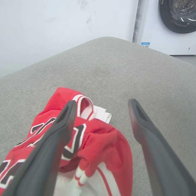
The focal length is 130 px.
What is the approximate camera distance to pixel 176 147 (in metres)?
0.230

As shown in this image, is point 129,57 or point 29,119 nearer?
point 29,119

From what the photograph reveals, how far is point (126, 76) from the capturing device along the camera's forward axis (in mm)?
357

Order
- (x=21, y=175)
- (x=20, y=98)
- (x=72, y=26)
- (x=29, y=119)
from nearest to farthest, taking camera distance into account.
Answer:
(x=21, y=175) → (x=29, y=119) → (x=20, y=98) → (x=72, y=26)

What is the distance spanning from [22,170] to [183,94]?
36.1 centimetres

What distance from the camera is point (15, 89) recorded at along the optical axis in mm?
331

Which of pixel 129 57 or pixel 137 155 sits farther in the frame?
pixel 129 57

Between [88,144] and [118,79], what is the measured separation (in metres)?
0.250

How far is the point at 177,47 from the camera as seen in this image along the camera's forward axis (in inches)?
47.04

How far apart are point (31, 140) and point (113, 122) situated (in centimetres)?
13.9

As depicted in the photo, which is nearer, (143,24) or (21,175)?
(21,175)

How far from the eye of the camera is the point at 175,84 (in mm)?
343

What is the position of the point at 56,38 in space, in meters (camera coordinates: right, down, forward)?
(-0.193, -0.280, 0.629)

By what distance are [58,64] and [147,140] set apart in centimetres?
39.5

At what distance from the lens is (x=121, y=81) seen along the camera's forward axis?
0.340 m

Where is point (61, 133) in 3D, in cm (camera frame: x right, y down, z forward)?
(-2.1, 2.0, 7.9)

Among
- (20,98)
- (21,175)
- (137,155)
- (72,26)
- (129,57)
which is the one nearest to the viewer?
(21,175)

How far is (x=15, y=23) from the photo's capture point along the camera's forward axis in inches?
19.17

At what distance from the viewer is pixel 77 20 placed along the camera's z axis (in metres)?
0.658

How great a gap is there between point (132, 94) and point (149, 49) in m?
0.282

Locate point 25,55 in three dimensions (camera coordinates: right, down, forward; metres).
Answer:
(-0.301, -0.178, 0.567)

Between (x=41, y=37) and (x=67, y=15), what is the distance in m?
0.161

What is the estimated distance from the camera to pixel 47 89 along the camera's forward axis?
323 millimetres
